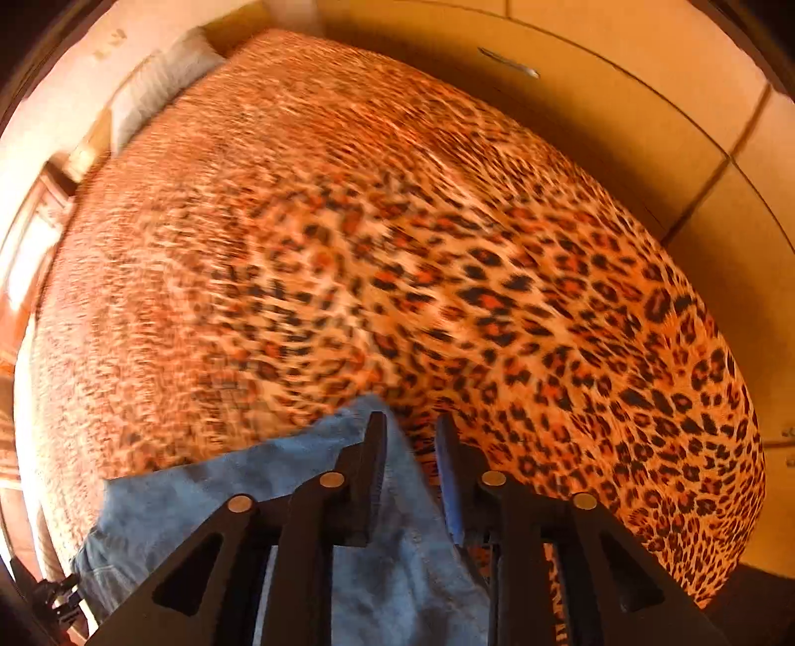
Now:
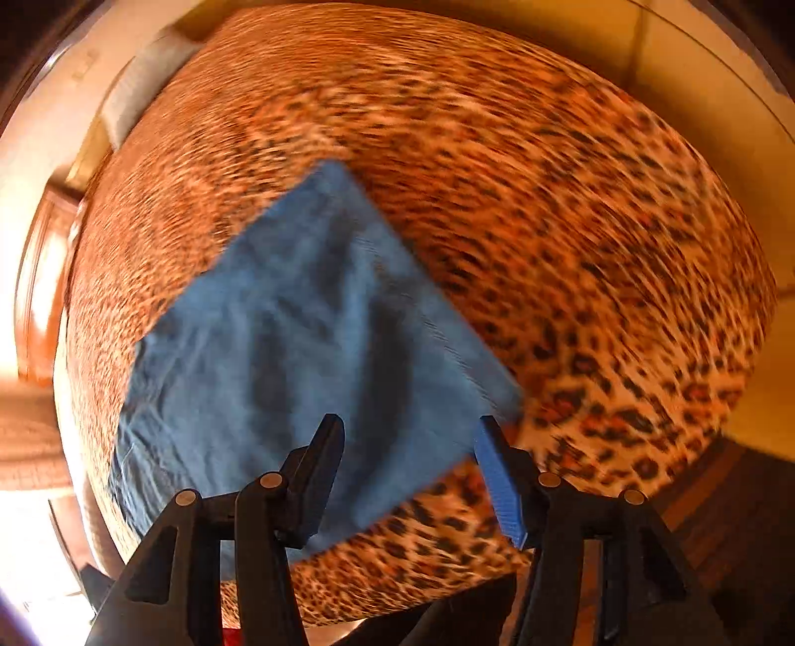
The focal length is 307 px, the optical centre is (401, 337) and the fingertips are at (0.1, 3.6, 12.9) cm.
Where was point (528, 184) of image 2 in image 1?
[600, 479]
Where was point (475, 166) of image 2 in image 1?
[555, 449]
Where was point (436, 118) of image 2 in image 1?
[517, 345]
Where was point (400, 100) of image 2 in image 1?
[470, 290]
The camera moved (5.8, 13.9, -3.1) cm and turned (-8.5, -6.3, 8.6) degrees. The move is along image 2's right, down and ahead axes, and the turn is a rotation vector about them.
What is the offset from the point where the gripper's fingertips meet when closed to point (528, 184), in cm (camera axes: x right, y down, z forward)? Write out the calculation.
Match in image 1: (600, 479)
Lens distortion: too large to triangulate
Estimated depth ≈ 17.3 cm
Right of the camera ≈ 8.5 cm
Down from the camera ≈ -10.2 cm
From the fingertips = (right, down, depth) − fingertips = (8.5, -10.2, 17.3) − (0.1, 3.6, 12.9) = (8.4, -13.8, 4.4) cm
If I closed now, would that point be between the fingertips? no
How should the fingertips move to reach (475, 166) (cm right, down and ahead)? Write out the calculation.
Match in image 1: (555, 449)
Lens distortion: too large to triangulate
Estimated depth ≈ 18.3 cm
Right of the camera ≈ 5.1 cm
Down from the camera ≈ -11.7 cm
From the fingertips = (right, down, depth) − fingertips = (5.1, -11.7, 18.3) − (0.1, 3.6, 12.9) = (5.0, -15.3, 5.4) cm
If I closed now, would that point be between the fingertips? no
